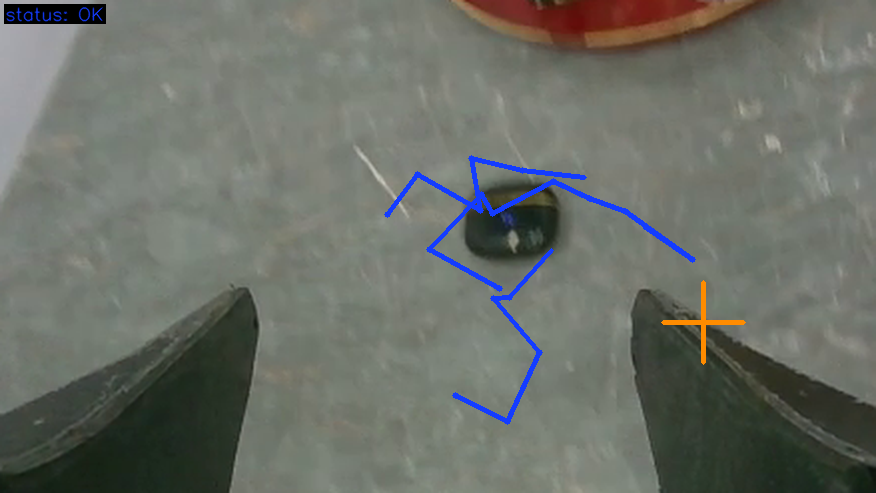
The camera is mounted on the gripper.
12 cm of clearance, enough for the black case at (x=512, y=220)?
Yes.
